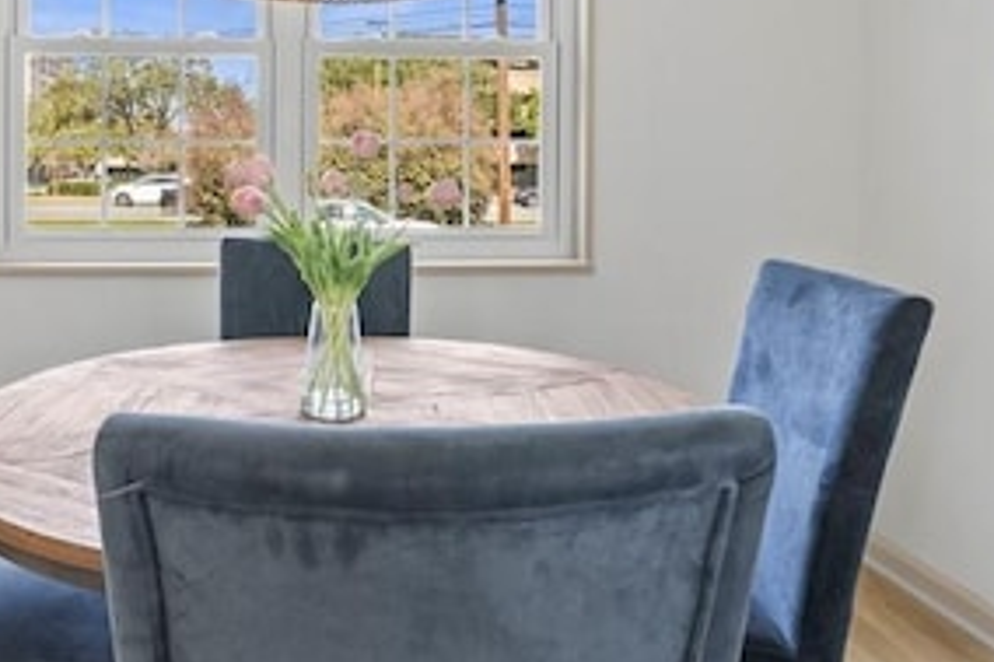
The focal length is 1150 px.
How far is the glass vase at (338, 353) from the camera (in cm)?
177.4
